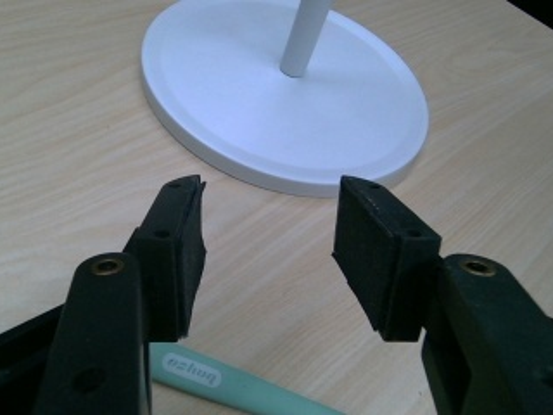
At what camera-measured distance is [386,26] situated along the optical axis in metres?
0.37

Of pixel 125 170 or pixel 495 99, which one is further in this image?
pixel 495 99

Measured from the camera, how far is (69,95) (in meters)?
0.22

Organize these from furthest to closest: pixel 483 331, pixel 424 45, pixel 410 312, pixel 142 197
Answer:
pixel 424 45
pixel 142 197
pixel 410 312
pixel 483 331

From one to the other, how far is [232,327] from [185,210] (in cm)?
9.4

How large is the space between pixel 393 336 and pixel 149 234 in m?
0.06

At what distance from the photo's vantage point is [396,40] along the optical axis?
1.184 feet

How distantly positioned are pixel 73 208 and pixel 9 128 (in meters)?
0.07

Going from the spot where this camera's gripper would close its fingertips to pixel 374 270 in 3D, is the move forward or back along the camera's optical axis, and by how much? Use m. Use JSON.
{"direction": "back", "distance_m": 0.024}

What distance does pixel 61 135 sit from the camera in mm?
199

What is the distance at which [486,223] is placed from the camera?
251mm

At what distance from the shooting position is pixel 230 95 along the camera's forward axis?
9.39 inches

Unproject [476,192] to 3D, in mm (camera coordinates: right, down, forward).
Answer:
(135, -10, 266)

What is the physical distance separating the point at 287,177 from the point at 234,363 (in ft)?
0.33

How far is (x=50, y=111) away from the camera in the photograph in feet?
0.68

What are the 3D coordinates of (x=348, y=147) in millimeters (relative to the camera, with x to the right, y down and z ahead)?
(44, -38, 241)

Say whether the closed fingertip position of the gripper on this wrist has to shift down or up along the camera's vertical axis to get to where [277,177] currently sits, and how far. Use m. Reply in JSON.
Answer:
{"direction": "up", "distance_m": 0.024}

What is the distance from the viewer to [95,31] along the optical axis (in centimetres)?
25.5

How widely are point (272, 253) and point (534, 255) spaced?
0.565 feet

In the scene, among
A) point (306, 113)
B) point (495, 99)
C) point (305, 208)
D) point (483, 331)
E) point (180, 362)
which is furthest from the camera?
point (495, 99)

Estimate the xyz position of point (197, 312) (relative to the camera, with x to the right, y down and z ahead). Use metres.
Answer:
(-0.036, 0.047, 0.167)

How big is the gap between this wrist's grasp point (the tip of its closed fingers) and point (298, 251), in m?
0.09

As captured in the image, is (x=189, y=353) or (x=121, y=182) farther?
(x=121, y=182)

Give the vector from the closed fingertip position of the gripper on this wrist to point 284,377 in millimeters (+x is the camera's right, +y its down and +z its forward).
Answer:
(3, 66, 48)

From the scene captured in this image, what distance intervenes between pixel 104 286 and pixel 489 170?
289mm

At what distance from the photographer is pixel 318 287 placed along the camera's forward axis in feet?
0.63

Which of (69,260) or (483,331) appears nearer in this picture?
(483,331)
